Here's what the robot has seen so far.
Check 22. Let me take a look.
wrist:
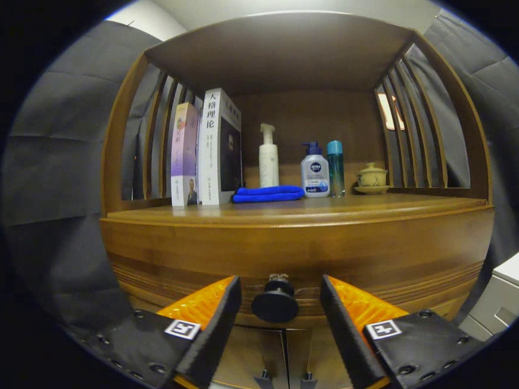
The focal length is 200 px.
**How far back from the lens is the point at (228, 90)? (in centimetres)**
51.6 cm

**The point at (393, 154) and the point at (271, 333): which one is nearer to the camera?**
the point at (271, 333)

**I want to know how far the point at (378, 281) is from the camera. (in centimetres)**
14.7 cm

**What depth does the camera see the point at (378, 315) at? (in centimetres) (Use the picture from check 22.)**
7.0 cm

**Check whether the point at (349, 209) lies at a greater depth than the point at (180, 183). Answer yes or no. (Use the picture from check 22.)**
no

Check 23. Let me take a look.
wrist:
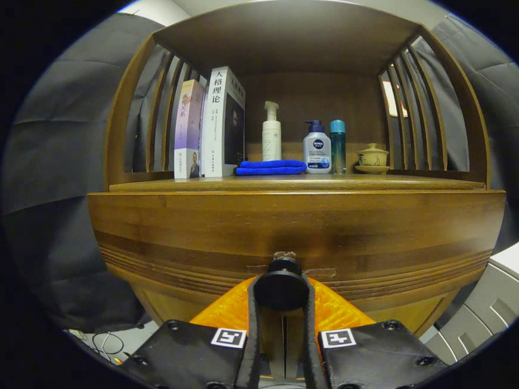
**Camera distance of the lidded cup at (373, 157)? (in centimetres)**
38.8 cm

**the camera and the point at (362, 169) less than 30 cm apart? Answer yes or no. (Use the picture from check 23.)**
no

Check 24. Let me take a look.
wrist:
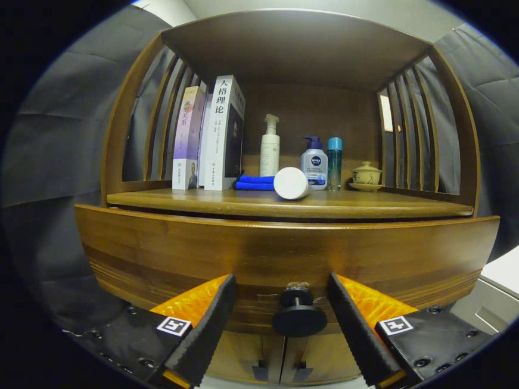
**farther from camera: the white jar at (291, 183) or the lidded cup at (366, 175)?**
the lidded cup

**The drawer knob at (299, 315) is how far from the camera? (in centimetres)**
10.3 cm

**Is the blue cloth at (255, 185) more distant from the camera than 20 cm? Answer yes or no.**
yes

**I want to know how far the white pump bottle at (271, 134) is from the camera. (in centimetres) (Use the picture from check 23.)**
42.4 cm

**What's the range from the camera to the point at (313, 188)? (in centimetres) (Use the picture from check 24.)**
43.0 cm

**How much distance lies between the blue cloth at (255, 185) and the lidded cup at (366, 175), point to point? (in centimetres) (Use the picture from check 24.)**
26.9 cm

